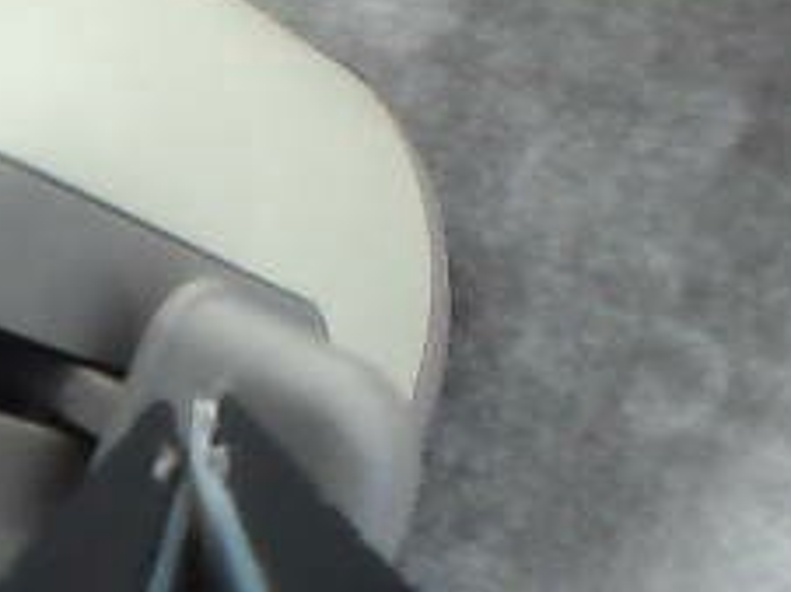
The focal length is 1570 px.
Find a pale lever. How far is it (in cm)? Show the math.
Position in the image: (257, 369)
Edge pixels: (133, 352), (420, 465)
Size in the image = sqrt((420 - 133)^2 + (465 - 352)^2) = 308 px
Actual size: about 2.7 cm
Distance = focal length * actual size / size in the image = 1570 * 2.7 / 308 = 13.8 cm
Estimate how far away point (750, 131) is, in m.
0.199
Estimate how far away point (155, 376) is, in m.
0.139
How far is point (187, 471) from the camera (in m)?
0.115
